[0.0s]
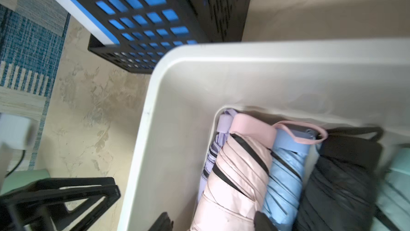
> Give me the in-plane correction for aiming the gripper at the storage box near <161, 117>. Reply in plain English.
To line the gripper up with the storage box near <161, 117>, it should move 4.5 centimetres left and 4.1 centimetres up.
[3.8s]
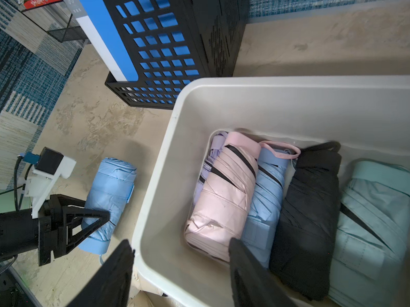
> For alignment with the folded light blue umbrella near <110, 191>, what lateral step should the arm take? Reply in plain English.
The TCP must translate sideways to align with the folded light blue umbrella near <110, 191>, by 12.9 centimetres left.
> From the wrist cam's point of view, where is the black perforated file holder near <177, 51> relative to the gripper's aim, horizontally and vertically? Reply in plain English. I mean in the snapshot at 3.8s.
The planar move that aligns the end effector with the black perforated file holder near <177, 51> is 0.7 centimetres left and 9.6 centimetres up.
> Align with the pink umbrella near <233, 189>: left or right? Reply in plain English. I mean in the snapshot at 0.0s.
The lateral correction needed for the pink umbrella near <233, 189> is to the right.
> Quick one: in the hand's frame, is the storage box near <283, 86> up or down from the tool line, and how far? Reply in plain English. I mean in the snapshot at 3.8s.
The gripper's vertical error to the storage box near <283, 86>, expressed in its own frame, is 6.4 centimetres up.
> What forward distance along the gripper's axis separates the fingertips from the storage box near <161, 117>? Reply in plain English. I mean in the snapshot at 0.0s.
Projected onto the approach axis, the distance from the fingertips to the storage box near <161, 117> comes to 6.2 centimetres.
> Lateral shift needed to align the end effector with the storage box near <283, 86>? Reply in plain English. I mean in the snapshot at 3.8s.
Laterally, the storage box near <283, 86> lies away from the gripper tips by 10.5 centimetres right.
